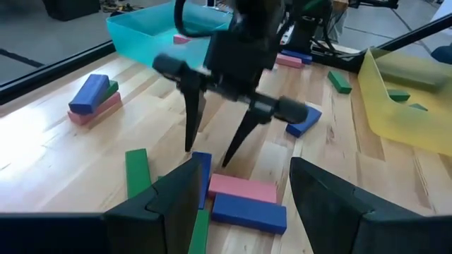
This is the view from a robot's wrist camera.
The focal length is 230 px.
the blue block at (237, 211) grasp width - 2.7 centimetres
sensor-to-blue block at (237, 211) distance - 23.0 centimetres
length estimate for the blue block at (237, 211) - 7.4 centimetres
